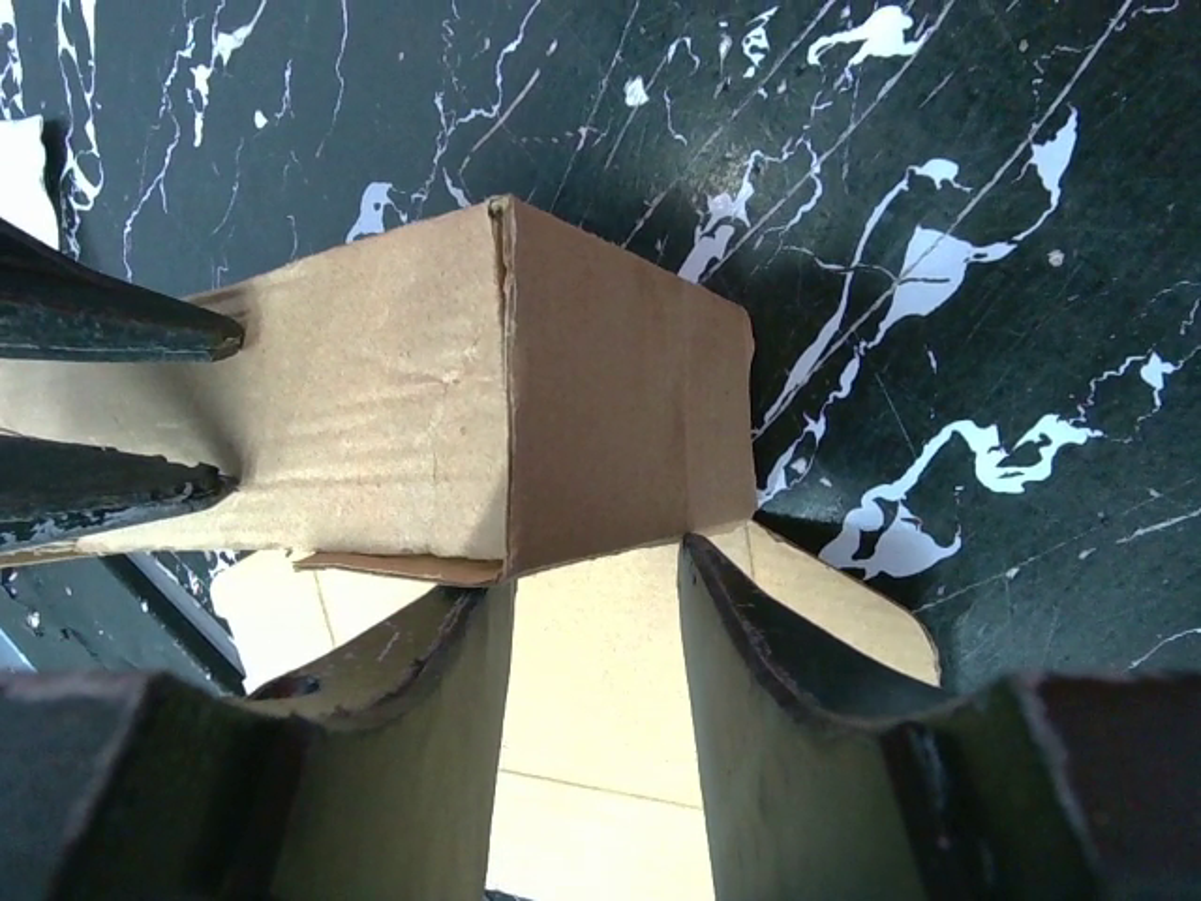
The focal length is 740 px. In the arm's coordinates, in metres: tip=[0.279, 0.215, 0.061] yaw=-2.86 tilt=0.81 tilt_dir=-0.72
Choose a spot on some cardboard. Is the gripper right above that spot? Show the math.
Cardboard: at (473, 395)
Spot straight below the gripper: (697, 496)
Offset right in the picture ≈ 0.004 m
Offset up in the picture ≈ 0.037 m
Picture right, in the arm's axes = (cos(yaw), sin(yaw)) = (cos(-2.86), sin(-2.86)) = (-0.961, -0.278)
Picture up, in the arm's axes = (-sin(yaw), cos(yaw)) = (0.278, -0.961)
Move = offset right * picture right + offset up * picture up = 0.004 * (-0.961, -0.278) + 0.037 * (0.278, -0.961) = (0.006, -0.037) m
New position = tip + move = (0.279, 0.215) + (0.006, -0.037) = (0.285, 0.178) m
Distance to move = sqrt(0.006^2 + (-0.037)^2) = 0.037 m
Lined up (within 0.02 m)? 0.037 >= 0.02, so no
